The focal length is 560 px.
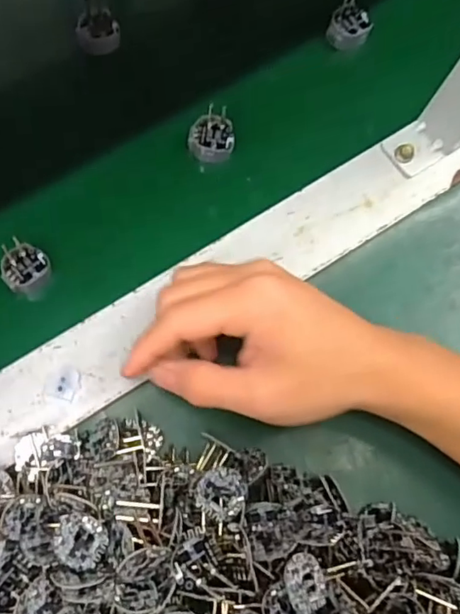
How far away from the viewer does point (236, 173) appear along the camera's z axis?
15.03 inches

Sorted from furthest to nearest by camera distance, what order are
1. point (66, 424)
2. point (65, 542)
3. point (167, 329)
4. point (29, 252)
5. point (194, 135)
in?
point (194, 135), point (29, 252), point (66, 424), point (167, 329), point (65, 542)

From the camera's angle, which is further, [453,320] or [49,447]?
[453,320]

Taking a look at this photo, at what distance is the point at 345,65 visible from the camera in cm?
40.9

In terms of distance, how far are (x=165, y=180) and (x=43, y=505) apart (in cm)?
22.5

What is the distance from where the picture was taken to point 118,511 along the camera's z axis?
0.819ft

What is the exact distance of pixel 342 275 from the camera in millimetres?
353

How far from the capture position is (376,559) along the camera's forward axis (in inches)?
10.88

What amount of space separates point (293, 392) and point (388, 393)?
0.156 feet

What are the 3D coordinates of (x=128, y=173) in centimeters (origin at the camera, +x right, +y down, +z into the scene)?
(-6.9, -8.8, 37.8)

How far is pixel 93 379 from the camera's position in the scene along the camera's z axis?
0.31 meters

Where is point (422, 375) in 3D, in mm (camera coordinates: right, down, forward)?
(91, 34, 279)

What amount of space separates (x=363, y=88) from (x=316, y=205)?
0.326ft

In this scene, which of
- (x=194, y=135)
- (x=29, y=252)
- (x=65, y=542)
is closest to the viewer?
(x=65, y=542)

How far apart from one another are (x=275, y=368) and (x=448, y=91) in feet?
0.68

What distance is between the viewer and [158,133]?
381 mm

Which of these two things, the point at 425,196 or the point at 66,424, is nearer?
the point at 66,424

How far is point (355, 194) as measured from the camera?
0.37m

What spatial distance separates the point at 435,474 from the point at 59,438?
20.7 cm

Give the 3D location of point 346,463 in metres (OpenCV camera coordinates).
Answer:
(0.064, 0.088, 0.316)

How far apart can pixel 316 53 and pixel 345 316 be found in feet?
0.73

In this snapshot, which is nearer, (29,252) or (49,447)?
(49,447)

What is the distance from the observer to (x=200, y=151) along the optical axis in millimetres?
374
